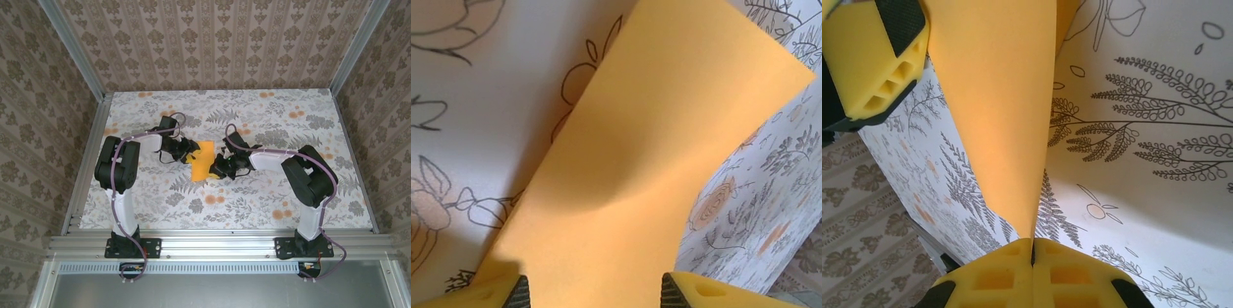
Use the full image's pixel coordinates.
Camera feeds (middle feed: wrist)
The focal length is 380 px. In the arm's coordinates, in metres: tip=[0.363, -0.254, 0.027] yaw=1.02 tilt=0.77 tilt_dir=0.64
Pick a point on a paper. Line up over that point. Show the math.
Paper: at (663, 128)
Spot straight below the gripper: (567, 261)
Offset right in the image ≈ 0.029 m
Offset up in the image ≈ 0.032 m
Image right, in the arm's axes = (cos(yaw), sin(yaw)) = (cos(1.02), sin(1.02)) = (0.523, 0.852)
Image up, in the arm's axes = (-sin(yaw), cos(yaw)) = (-0.852, 0.523)
Move = offset right × image right + offset up × image up = 0.029 × (0.523, 0.852) + 0.032 × (-0.852, 0.523) = (-0.012, 0.041) m
Target = tip + move = (0.363, -0.254) + (-0.012, 0.041) = (0.351, -0.213) m
Distance to move = √((-0.012)² + 0.041²) = 0.043 m
Lined up before the move (within 0.02 m)? 0.043 ≥ 0.02, so no
